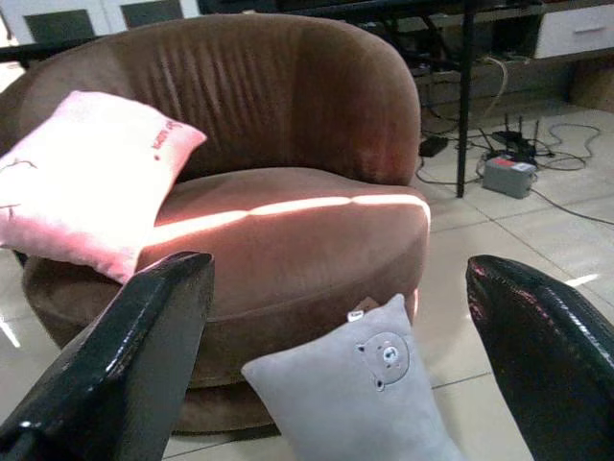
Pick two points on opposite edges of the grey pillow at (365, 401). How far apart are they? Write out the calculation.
Physical span: about 22.5 cm
Endpoints: (282, 434), (428, 378)
Span in pixels = sqrt((428 - 282)^2 + (434 - 378)^2) = 156 px
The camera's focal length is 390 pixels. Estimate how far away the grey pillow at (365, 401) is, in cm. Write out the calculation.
Distance from the camera = focal length * physical span / span in pixels = 390 * 22.5 / 156 = 56.2 cm
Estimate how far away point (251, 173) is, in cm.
94.2
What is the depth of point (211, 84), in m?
0.94
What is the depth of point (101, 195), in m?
0.61
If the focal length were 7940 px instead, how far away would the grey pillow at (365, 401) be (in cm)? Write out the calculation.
Distance from the camera = focal length * physical span / span in pixels = 7940 * 22.5 / 156 = 1145.2 cm
